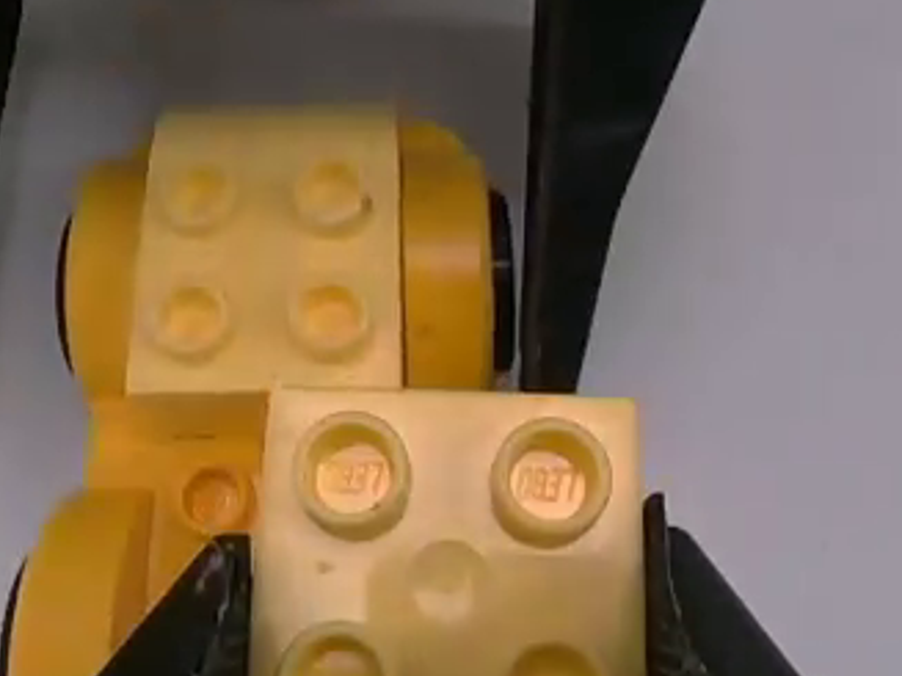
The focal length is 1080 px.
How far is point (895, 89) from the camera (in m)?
0.185
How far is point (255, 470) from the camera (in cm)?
12.9
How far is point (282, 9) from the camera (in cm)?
19.5
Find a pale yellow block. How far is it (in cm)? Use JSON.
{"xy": [266, 274], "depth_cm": 12.7}
